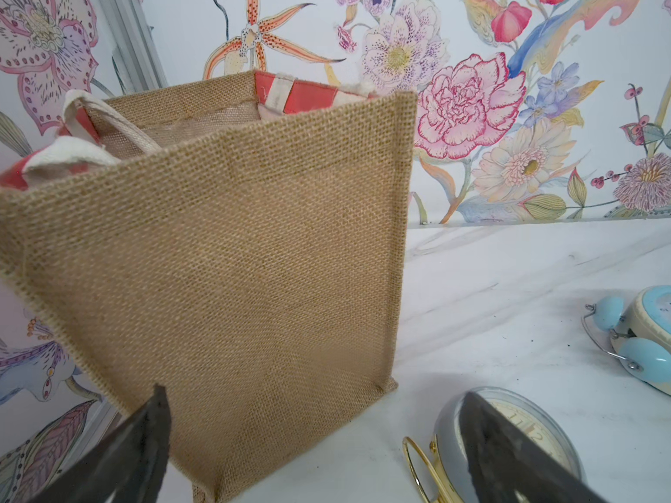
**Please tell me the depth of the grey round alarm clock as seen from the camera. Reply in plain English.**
Looks like 0.203 meters.

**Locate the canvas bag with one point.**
(219, 261)

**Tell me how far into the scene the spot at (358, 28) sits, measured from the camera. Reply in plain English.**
Roughly 0.375 meters from the viewpoint.

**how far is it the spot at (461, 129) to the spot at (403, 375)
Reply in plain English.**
Straight line: 0.334 meters.

